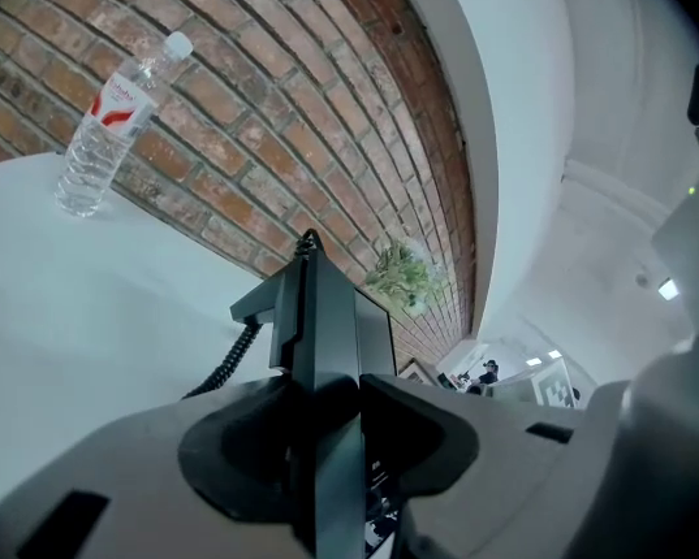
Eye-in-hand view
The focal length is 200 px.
From the viewpoint of this shot, is point 358,224 under 31 cm away? True or false?
false
Which of the telephone and point 266,120 is the camera farther from? If something is missing from the image, reply N/A.
point 266,120
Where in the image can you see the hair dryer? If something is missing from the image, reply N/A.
N/A
how far between point 296,130 and point 313,172
8.8 cm
